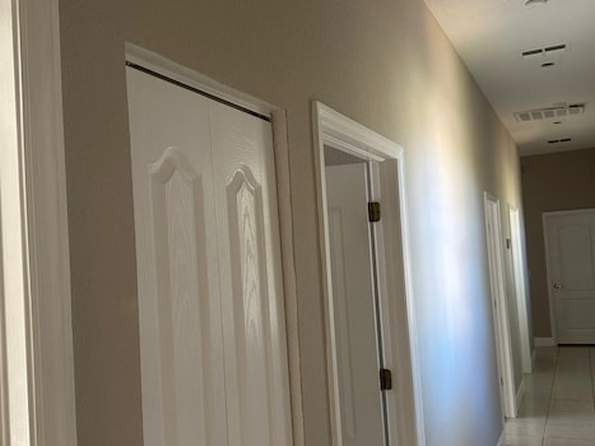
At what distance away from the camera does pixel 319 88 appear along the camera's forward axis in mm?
1922

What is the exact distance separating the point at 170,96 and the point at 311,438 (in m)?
0.99

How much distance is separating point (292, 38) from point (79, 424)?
1.21 metres

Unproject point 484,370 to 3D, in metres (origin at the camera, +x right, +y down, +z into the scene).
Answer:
(1.36, 1.07, 4.52)

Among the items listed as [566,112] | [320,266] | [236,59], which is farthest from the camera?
[566,112]

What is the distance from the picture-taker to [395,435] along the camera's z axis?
2581 mm

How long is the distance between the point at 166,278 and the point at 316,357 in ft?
2.18

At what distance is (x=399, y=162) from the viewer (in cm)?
265

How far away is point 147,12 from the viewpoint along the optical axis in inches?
46.1

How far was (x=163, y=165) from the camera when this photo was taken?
49.8 inches

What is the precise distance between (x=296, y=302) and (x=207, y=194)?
1.45 ft

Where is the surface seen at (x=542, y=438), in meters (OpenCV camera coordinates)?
(2.03, 1.79, 5.15)

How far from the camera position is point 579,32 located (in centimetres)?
421

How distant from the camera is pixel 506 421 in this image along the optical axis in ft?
19.1

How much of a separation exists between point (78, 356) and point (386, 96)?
77.0 inches

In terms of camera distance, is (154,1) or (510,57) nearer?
(154,1)

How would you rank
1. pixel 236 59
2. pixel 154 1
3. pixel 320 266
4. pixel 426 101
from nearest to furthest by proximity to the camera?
1. pixel 154 1
2. pixel 236 59
3. pixel 320 266
4. pixel 426 101

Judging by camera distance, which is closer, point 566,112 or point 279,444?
point 279,444

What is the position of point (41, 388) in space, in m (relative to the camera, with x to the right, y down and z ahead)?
(-0.35, 0.23, 0.86)

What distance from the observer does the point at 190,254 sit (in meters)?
1.33

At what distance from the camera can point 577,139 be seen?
8.61 m

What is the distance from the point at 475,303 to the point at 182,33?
357 cm
